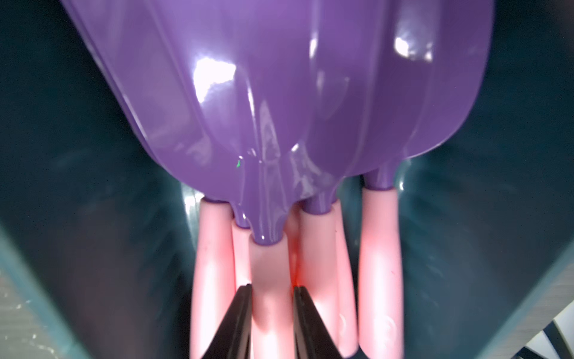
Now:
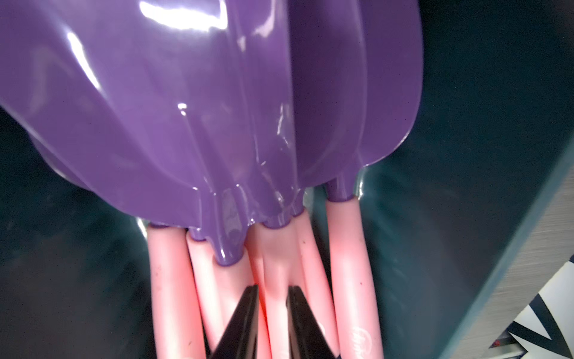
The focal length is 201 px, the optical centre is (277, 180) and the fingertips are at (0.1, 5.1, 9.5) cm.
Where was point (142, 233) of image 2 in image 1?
[183, 203]
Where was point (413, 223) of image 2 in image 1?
[456, 221]
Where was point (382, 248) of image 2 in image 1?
[415, 245]
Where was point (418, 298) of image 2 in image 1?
[454, 297]
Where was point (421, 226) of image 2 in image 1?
[465, 223]
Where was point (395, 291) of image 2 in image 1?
[427, 289]
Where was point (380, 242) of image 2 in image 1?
[414, 240]
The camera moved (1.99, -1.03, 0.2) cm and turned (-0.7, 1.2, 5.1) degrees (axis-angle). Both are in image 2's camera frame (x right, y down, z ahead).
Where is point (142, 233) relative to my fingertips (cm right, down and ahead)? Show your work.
Match in image 1: (183, 203)
Lens distortion: small
With the camera's turn undone = (183, 203) rotated by (0.7, -1.2, -5.1) degrees = (180, 209)
Parallax in x = 180 - 142 = 38 px
Pixels from centre = 180 - 277 = -97 px
Depth = (focal length × move right - pixels from centre × move ahead) / parallax = (201 × 1.99 - (-97) × 0.2) / 38 = (399.99 - (-19.4)) / 38 = 419.39 / 38 = 11.0 cm
Right of the camera ≈ -7.4 cm
Down from the camera ≈ 2.7 cm
From the fingertips = (right, down, depth) - fingertips = (-7.4, 2.7, 11.0) - (0.1, 5.1, 9.5) = (-7.5, -2.4, 1.5) cm
Would closing now pinch that exact spot? no
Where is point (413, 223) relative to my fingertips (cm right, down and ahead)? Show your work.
Match in image 1: (456, 221)
Lens distortion: small
With the camera's turn undone = (456, 221) rotated by (0.7, -1.2, -5.1) degrees = (451, 202)
Parallax in x = 451 - 413 = 38 px
Pixels from centre = 451 - 277 = 174 px
Depth = (focal length × move right - pixels from centre × move ahead) / parallax = (201 × 1.99 - 174 × 0.2) / 38 = (399.99 - 34.8) / 38 = 365.19 / 38 = 9.6 cm
Right of the camera ≈ 6.5 cm
Down from the camera ≈ 1.9 cm
From the fingertips = (right, down, depth) - fingertips = (6.5, 1.9, 9.6) - (0.1, 5.1, 9.5) = (6.4, -3.2, 0.1) cm
Would closing now pinch that exact spot? no
